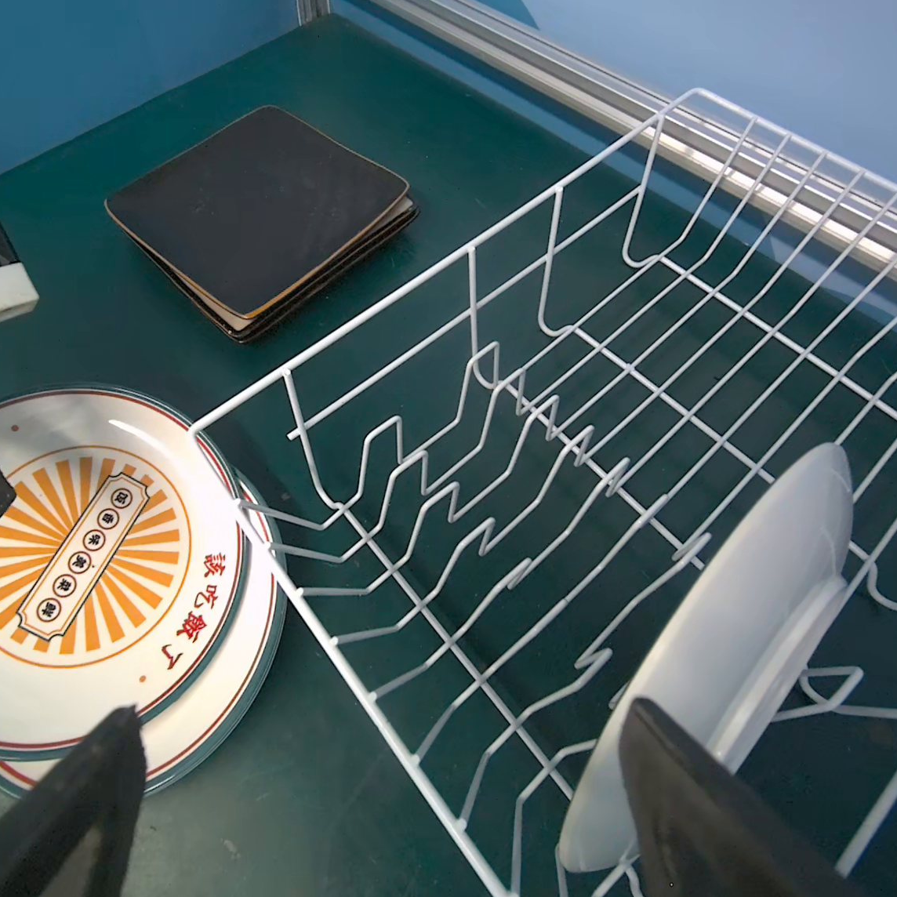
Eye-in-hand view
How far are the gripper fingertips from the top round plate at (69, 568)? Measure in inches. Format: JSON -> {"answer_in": 12.4}
